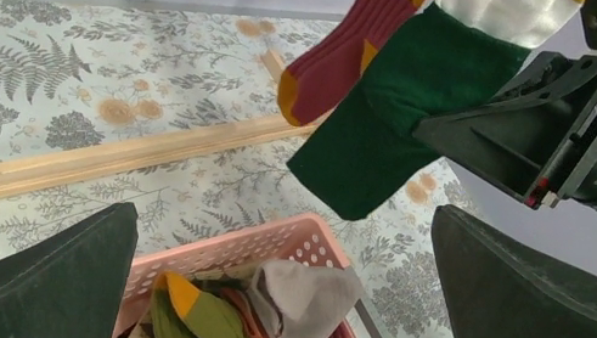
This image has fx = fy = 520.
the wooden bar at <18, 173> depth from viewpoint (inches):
18.5
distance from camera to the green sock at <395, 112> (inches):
12.9
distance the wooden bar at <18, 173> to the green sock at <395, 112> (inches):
13.7
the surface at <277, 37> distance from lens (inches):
32.7
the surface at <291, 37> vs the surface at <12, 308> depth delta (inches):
30.1
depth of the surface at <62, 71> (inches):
23.2
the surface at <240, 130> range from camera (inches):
25.6
